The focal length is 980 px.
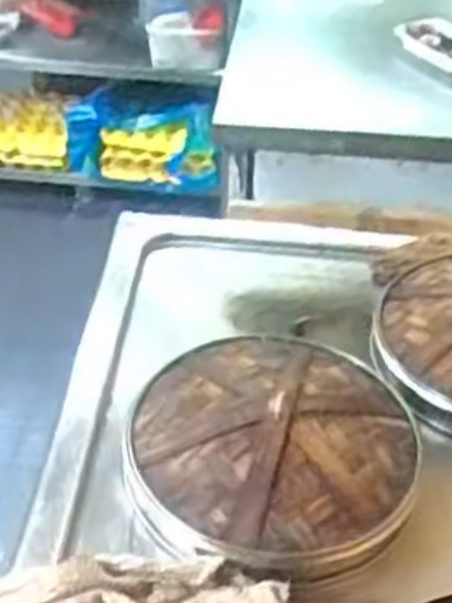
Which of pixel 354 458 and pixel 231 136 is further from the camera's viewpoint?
pixel 231 136

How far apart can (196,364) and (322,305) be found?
21.4 cm

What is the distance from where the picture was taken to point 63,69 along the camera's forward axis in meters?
2.178

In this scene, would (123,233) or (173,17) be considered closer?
(123,233)

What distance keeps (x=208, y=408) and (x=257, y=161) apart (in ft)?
1.774

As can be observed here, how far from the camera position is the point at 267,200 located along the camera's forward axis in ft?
4.704

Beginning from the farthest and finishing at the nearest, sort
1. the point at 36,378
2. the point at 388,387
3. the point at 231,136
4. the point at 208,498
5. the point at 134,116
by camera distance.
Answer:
the point at 134,116
the point at 36,378
the point at 231,136
the point at 388,387
the point at 208,498

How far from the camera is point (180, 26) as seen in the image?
2.091 metres

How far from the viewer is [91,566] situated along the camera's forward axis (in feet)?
2.746

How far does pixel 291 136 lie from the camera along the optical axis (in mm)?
1376

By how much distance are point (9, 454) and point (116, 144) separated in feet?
2.605

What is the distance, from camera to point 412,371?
1044 millimetres

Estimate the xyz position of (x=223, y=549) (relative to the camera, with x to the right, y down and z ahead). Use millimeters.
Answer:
(-2, 211, 868)

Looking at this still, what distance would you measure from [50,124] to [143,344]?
119.0 centimetres

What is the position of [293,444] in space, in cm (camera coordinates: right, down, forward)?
(6.2, 12.9, 91.3)

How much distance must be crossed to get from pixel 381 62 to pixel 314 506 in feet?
3.048

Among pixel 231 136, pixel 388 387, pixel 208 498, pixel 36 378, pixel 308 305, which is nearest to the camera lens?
pixel 208 498

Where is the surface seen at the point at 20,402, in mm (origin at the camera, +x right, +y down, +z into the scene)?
(-399, 194, 1959)

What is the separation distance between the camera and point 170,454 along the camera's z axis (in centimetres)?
93.2

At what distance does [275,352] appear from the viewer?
1.035m

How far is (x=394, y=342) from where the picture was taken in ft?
3.532

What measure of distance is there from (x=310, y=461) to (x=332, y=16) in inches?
40.65
